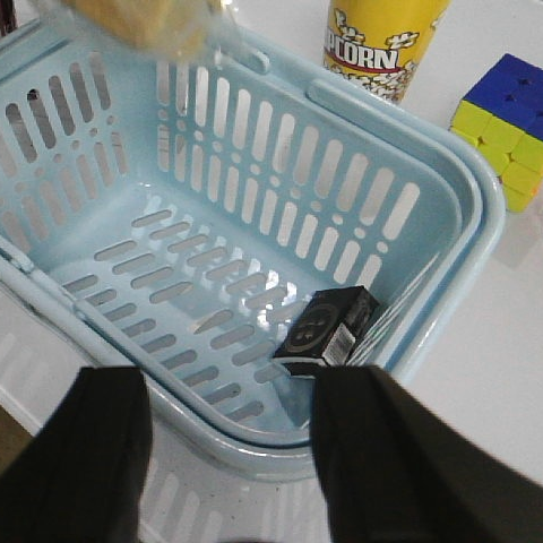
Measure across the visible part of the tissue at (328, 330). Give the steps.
True span ≈ 8.1 cm
Edges: (296, 375), (360, 287)
Span in pixels = √((360 - 296)² + (375 - 287)²) = 109 px
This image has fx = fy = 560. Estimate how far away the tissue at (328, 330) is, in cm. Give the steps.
Depth = focal length · true span / span in pixels = 560 · 8.1 / 109 = 41.6 cm
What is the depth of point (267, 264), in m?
0.49
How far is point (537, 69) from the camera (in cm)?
51.2
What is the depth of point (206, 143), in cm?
45.1
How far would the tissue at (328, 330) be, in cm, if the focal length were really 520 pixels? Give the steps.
Depth = focal length · true span / span in pixels = 520 · 8.1 / 109 = 38.6 cm
